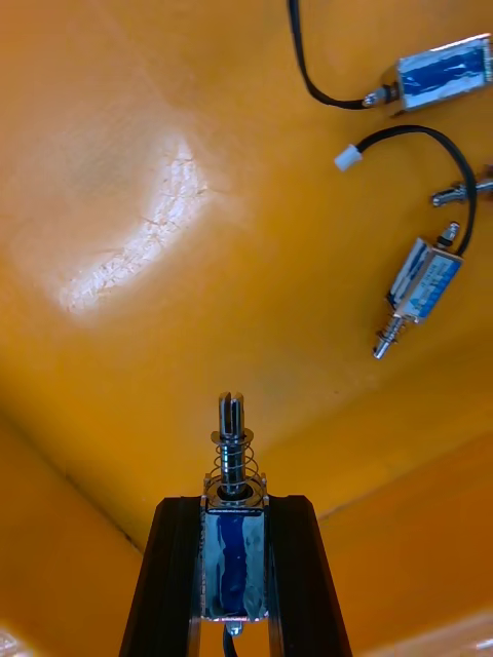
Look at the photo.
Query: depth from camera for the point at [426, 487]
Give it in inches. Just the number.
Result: 7.6
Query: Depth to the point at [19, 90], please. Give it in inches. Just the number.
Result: 5.9
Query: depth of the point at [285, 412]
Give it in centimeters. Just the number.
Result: 19.3
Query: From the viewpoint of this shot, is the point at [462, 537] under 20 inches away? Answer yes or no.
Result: Yes
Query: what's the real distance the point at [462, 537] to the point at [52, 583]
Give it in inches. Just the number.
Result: 7.0
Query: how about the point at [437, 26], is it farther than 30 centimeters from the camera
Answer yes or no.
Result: No
